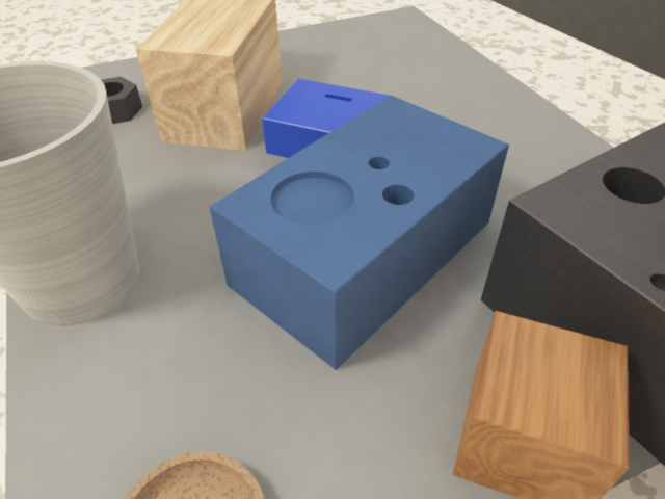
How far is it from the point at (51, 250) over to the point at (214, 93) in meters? 0.146
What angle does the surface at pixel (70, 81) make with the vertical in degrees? 8
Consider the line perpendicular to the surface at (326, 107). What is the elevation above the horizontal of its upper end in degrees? 90
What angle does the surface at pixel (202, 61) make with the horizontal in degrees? 90
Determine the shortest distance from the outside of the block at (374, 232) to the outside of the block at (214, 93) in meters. 0.078
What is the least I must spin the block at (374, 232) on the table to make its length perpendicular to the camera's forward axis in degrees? 48
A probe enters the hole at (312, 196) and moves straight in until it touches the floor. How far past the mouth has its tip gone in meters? 0.004
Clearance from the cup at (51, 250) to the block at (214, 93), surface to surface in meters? 0.083
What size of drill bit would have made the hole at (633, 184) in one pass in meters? 0.023
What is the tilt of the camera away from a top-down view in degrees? 45
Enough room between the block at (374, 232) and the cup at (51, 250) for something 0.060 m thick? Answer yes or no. No.
